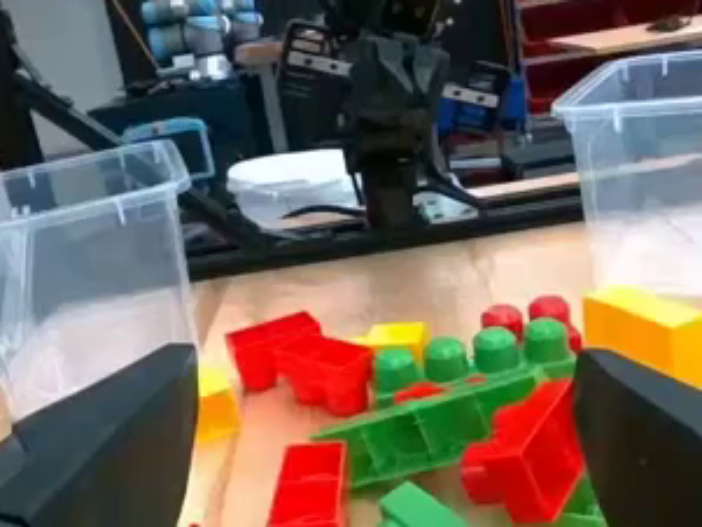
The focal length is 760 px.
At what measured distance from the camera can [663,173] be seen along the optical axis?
1.747 ft

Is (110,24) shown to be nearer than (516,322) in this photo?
No

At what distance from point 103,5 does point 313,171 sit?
291.1 cm

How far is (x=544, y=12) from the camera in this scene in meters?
4.561

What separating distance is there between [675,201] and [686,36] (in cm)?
294.8

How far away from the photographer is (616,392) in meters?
0.095

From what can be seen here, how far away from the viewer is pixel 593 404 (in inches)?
4.02

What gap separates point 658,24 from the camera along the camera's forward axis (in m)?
3.450

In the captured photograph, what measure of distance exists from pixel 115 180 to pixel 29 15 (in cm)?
457.5

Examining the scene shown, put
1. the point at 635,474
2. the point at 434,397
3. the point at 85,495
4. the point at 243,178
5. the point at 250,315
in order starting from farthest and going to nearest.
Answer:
1. the point at 243,178
2. the point at 250,315
3. the point at 434,397
4. the point at 635,474
5. the point at 85,495

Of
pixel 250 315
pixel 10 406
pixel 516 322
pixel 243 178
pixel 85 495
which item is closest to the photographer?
pixel 85 495

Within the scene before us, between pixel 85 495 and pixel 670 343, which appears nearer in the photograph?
pixel 85 495

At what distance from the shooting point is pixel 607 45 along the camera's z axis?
3.183m

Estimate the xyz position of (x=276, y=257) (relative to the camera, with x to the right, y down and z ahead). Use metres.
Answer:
(-0.078, -0.006, 0.774)

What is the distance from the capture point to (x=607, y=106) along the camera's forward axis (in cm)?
52.0

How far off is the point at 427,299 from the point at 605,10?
4392 millimetres

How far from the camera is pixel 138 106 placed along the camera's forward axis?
9.236 feet

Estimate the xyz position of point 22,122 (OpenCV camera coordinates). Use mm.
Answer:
(-323, -138, 719)

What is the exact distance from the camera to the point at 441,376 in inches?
18.32

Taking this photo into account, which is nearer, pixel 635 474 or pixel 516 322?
pixel 635 474

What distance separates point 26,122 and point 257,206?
71.08 inches

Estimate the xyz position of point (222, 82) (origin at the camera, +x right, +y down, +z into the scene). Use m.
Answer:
(-0.492, -0.689, 2.835)

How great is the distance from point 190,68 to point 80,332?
8.159ft
